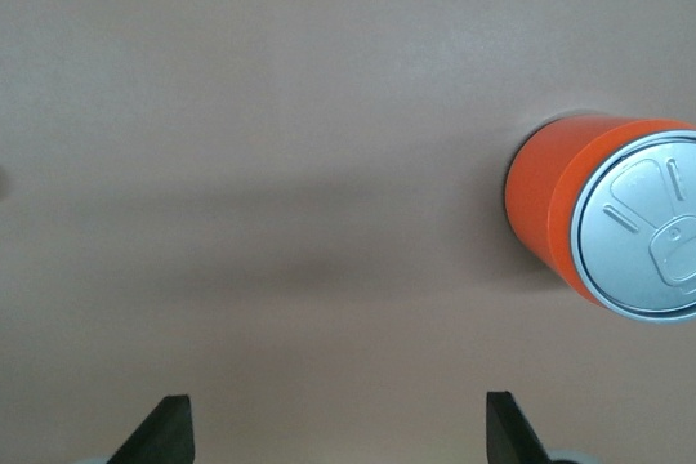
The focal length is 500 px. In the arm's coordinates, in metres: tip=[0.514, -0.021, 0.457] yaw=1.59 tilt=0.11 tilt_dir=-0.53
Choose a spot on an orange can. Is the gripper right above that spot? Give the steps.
Orange can: at (627, 218)
Spot straight below the gripper: (381, 190)
Gap right in the image ≈ 0.209 m
Gap up in the image ≈ 0.007 m (as if seen from straight overhead; perspective puts the point's pixel below the landing spot)
Image right, in the arm's axes = (cos(yaw), sin(yaw)) = (cos(1.59), sin(1.59)) = (-0.019, 1.000)
Image up, in the arm's axes = (-sin(yaw), cos(yaw)) = (-1.000, -0.019)
Move = gap right × image right + gap up × image up = 0.209 × (-0.019, 1.000) + 0.007 × (-1.000, -0.019) = (-0.011, 0.209) m
New position = tip + move = (0.514, -0.021) + (-0.011, 0.209) = (0.503, 0.188) m
Length of the move = √((-0.011)² + 0.209²) = 0.209 m
Lined up (within 0.02 m)? 0.209 ≥ 0.02, so no
